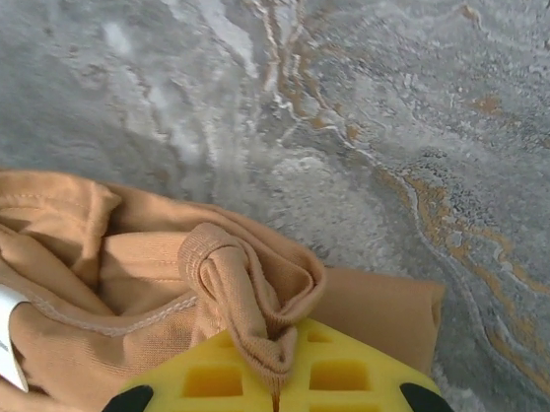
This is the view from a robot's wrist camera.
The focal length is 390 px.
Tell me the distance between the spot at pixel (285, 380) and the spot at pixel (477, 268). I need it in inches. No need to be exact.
4
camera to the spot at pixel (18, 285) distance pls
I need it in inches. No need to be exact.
5
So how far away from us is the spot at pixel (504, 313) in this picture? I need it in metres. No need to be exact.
0.12
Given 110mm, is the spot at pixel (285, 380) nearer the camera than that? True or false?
true
